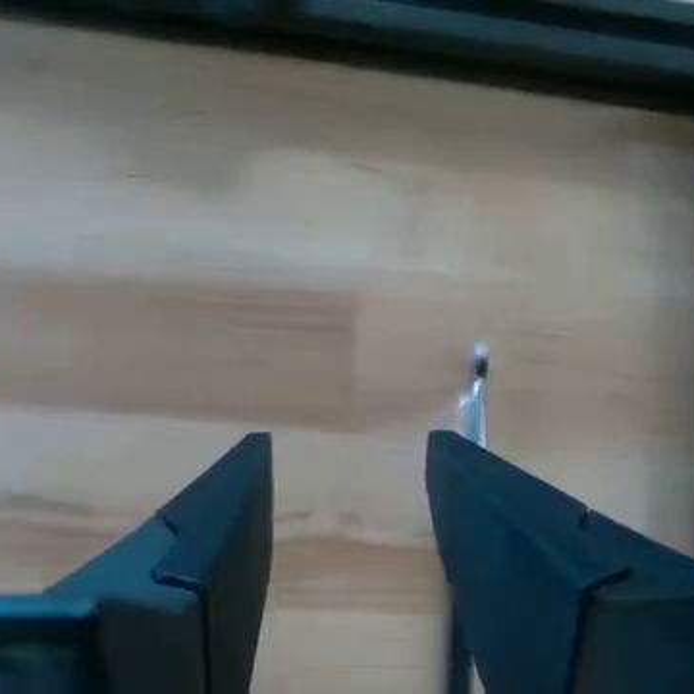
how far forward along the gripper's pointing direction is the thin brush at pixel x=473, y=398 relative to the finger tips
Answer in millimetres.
around 52 mm
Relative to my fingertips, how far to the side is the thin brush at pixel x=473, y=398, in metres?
right by 0.034 m
